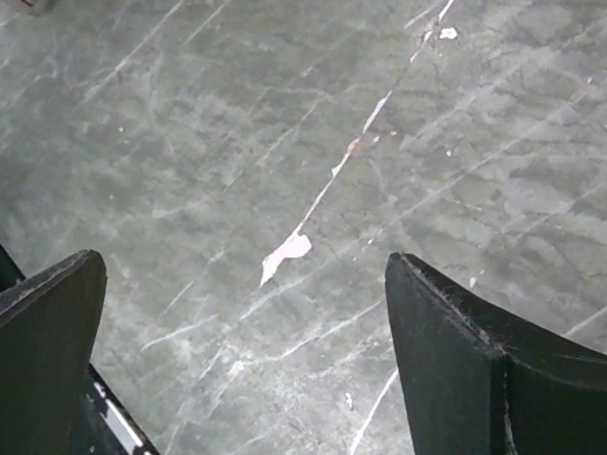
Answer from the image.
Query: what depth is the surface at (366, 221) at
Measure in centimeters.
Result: 28 cm or so.
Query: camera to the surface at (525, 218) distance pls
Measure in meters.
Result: About 0.25 m.
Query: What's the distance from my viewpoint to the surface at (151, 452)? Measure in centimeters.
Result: That's 31 cm.
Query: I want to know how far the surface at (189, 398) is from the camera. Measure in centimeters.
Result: Approximately 31 cm.
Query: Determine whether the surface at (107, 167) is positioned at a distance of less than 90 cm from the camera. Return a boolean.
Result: true
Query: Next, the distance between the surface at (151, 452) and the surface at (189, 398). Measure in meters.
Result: Around 0.04 m.
